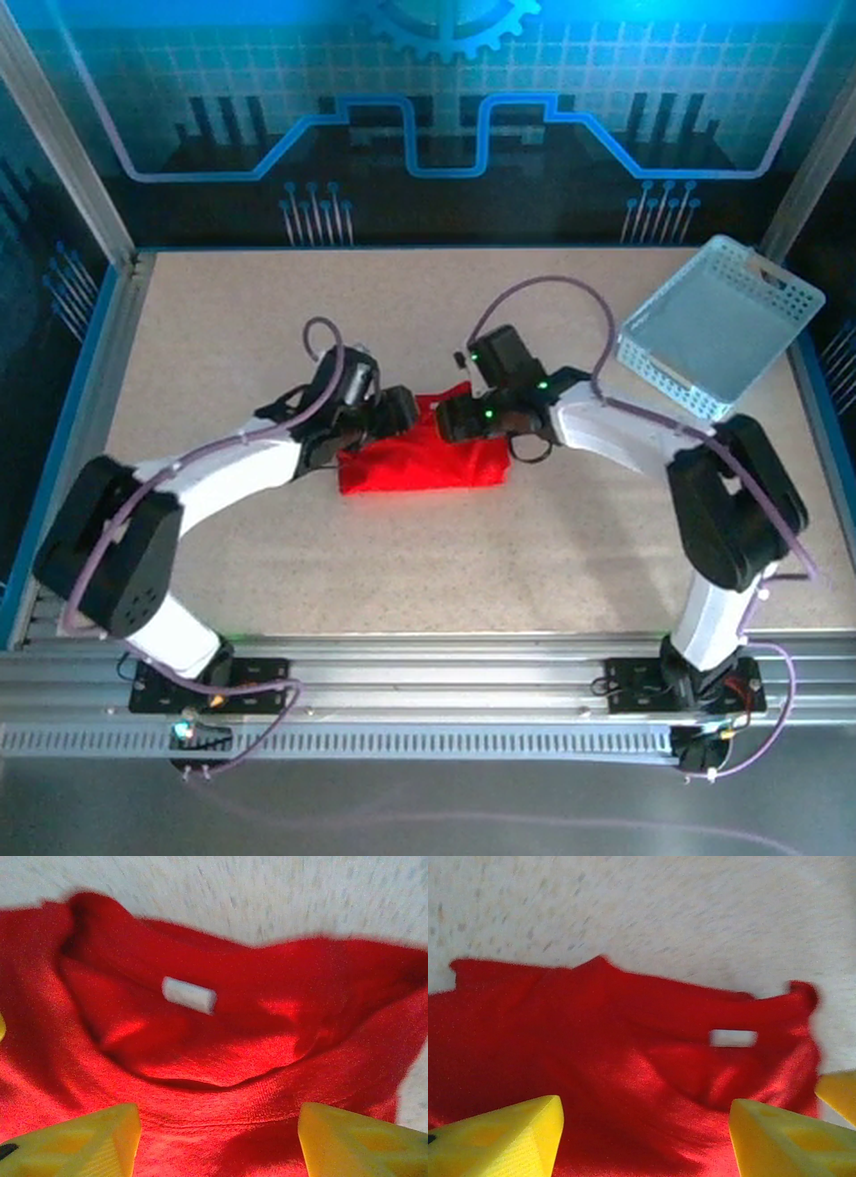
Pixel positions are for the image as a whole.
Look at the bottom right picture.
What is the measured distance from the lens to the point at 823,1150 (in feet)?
0.211

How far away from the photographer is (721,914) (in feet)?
0.780

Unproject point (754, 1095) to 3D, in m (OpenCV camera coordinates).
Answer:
(0.061, 0.043, 0.141)

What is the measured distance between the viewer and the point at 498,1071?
117 mm

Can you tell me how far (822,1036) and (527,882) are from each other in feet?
1.043

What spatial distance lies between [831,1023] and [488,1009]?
340 mm

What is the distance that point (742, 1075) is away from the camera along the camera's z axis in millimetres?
143

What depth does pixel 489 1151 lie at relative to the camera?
0.193 feet

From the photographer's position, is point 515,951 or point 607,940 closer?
point 515,951

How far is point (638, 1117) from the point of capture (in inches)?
4.85

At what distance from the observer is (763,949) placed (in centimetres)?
25.8

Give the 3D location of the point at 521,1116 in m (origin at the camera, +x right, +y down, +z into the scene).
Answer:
(-0.035, 0.029, 0.074)

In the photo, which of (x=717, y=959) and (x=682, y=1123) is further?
(x=717, y=959)

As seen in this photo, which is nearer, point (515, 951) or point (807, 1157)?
point (807, 1157)

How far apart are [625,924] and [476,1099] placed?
0.144 metres

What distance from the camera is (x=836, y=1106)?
16.3cm

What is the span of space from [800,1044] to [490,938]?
0.656 ft
